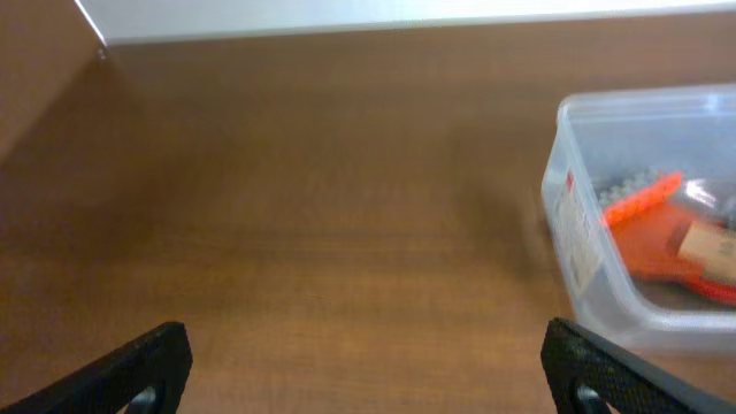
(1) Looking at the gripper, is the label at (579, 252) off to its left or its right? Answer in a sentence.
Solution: I'm going with right.
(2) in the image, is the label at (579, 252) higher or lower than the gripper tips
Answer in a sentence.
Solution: The label at (579, 252) is higher in the image.
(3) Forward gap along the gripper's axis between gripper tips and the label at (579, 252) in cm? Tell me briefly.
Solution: Around 15.7 cm forward.
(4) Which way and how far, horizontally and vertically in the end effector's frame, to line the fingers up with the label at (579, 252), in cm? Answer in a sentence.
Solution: You'd move 15.3 cm right and 7.5 cm down.
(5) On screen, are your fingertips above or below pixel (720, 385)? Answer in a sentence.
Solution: In the shot, the fingertips are above pixel (720, 385).
